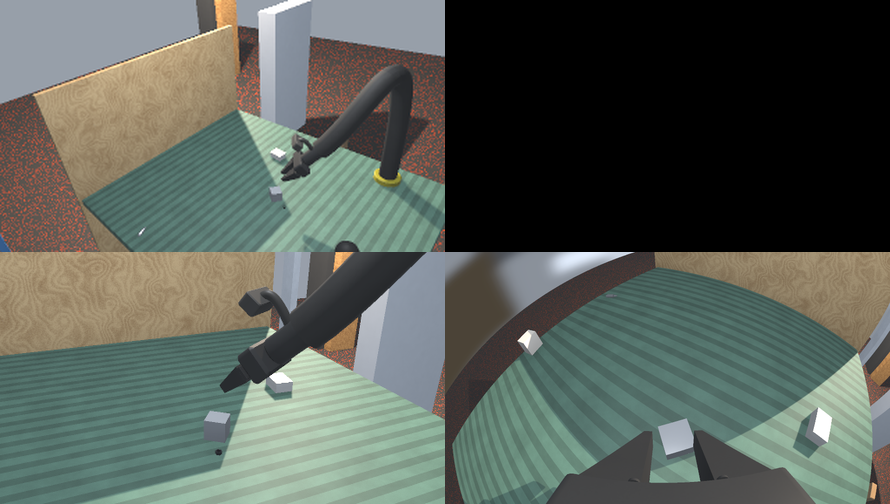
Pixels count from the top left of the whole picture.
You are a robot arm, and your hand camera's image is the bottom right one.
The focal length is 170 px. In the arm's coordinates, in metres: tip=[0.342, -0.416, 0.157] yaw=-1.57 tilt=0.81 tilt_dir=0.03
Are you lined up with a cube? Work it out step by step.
Cube: pixel (676, 438)
Where the gripper would land if it went straight down: (673, 459)
Gap right in the picture: about 0.004 m
Gap up in the picture: about 0.019 m
Picture right, in the arm's axes = (cos(yaw), sin(yaw)) = (cos(-1.57), sin(-1.57)) = (0.001, -1.000)
Picture up, in the arm's axes = (-sin(yaw), cos(yaw)) = (1.000, 0.001)
Move = gap right * picture right + gap up * picture up = 0.004 * (0.001, -1.000) + 0.019 * (1.000, 0.001) = (0.019, -0.004) m
Target = tip + move = (0.342, -0.416) + (0.019, -0.004) = (0.361, -0.420) m
Distance to move = sqrt(0.019^2 + (-0.004)^2) = 0.019 m
Lined up (within 0.02 m)? 0.019 < 0.02, so yes
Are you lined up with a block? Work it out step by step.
Block: pixel (818, 427)
Where the gripper would land if it went straight down: (673, 459)
Gap right in the picture: about 0.234 m
Gap up in the picture: about 0.011 m
Picture right, in the arm's axes = (cos(yaw), sin(yaw)) = (cos(-1.57), sin(-1.57)) = (0.001, -1.000)
Picture up, in the arm's axes = (-sin(yaw), cos(yaw)) = (1.000, 0.001)
Move = gap right * picture right + gap up * picture up = 0.234 * (0.001, -1.000) + 0.011 * (1.000, 0.001) = (0.011, -0.234) m
Target = tip + move = (0.342, -0.416) + (0.011, -0.234) = (0.353, -0.650) m
Distance to move = sqrt(0.011^2 + (-0.234)^2) = 0.234 m
Lined up (within 0.02 m)? 0.234 >= 0.02, so no
